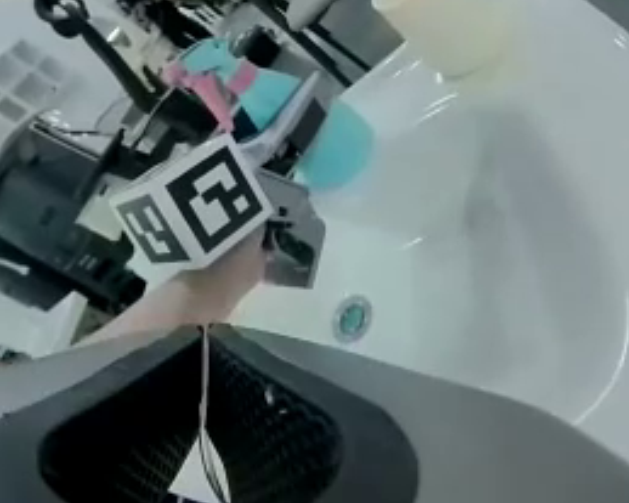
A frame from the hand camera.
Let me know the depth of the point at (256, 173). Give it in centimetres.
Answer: 23.9
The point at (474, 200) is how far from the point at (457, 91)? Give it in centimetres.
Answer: 9.1
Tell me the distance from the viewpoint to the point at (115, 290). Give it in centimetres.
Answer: 167.2
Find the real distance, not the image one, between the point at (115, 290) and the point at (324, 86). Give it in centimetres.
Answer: 173.4
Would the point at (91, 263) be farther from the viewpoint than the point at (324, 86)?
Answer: yes
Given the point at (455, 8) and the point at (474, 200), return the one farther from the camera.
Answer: point at (474, 200)
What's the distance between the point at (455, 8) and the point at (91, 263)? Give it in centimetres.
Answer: 173.2
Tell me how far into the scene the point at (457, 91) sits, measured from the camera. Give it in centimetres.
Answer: 29.7
